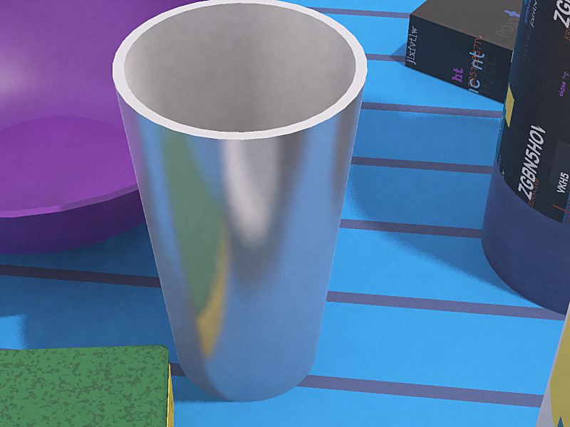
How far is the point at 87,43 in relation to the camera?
1.492 ft

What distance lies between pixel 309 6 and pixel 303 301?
25.1cm

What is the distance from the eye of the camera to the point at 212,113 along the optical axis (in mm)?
321

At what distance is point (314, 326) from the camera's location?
32.7cm

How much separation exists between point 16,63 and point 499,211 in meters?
0.220

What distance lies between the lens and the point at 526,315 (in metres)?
0.366

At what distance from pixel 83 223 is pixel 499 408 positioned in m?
0.147

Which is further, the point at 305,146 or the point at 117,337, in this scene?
the point at 117,337

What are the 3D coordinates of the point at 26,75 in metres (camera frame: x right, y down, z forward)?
(-0.112, -0.060, 0.452)

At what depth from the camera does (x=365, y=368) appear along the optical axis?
1.139 feet

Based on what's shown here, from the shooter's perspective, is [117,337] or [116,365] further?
[117,337]

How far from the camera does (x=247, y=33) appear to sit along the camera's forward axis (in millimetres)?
307

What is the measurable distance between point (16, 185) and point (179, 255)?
0.469ft

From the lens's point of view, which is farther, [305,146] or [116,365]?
[116,365]

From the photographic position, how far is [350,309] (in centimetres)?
36.7

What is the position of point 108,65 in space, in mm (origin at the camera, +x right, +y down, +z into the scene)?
(-77, -65, 453)

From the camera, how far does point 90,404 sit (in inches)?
11.69
